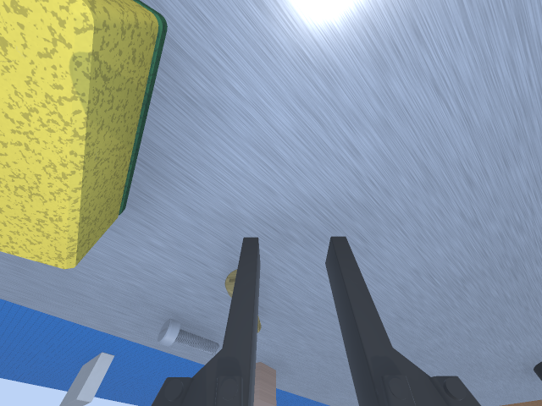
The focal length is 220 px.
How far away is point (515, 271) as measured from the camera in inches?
5.88

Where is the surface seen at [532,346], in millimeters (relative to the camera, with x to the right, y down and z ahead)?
(258, 142, 219)

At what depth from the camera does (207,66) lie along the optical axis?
0.080 meters

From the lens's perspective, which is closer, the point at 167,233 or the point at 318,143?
the point at 318,143

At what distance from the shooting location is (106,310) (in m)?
0.187

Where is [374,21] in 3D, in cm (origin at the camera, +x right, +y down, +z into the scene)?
(3.4, -5.9, 7.2)

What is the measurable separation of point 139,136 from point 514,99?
5.87 inches

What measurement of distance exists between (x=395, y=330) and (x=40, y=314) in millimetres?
2508

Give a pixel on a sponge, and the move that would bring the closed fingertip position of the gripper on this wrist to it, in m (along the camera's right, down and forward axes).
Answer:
(71, 119), offset (-0.059, -0.045, -0.062)

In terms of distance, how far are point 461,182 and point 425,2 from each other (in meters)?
0.079

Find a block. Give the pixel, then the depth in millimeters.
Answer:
[264, 386], 241 millimeters

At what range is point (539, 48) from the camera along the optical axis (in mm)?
76

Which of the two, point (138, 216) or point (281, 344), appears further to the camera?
point (281, 344)

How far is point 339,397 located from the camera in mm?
334

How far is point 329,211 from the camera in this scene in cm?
12.0

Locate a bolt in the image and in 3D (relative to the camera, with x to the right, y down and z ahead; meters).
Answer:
[185,337], at (-0.074, 0.116, 0.191)

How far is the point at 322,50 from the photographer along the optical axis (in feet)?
0.253

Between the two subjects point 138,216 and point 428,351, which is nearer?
point 138,216

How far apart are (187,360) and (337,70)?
9.319ft

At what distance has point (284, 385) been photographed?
0.993 ft
